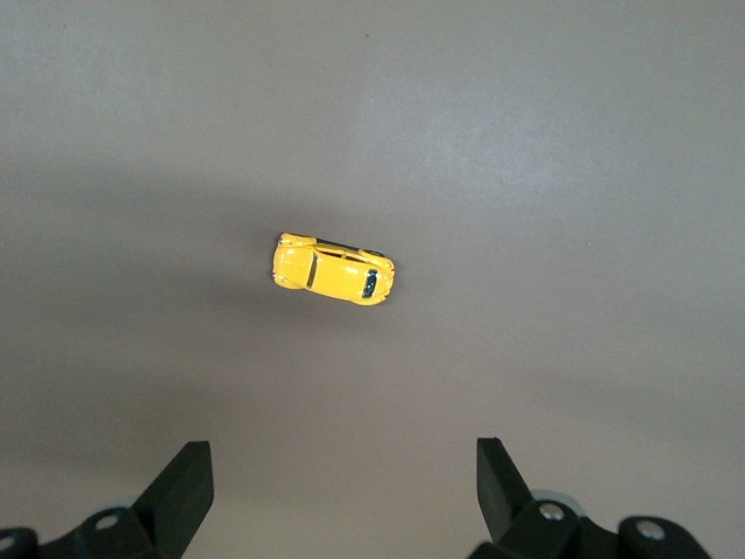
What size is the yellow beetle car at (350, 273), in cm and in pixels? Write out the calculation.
True size ≈ 10.4 cm
Edge pixels: (274, 256), (393, 283)
Size in pixels = √((393 − 274)² + (283 − 256)²) = 122 px
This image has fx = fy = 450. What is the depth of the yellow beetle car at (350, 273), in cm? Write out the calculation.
Depth = focal length × true size ÷ size in pixels = 450 × 10.4 ÷ 122 = 38.4 cm
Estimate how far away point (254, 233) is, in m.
0.402
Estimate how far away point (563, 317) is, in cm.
41.5
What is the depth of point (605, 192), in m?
0.390
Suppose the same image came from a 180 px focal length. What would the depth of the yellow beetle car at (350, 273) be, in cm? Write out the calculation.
Depth = focal length × true size ÷ size in pixels = 180 × 10.4 ÷ 122 = 15.3 cm
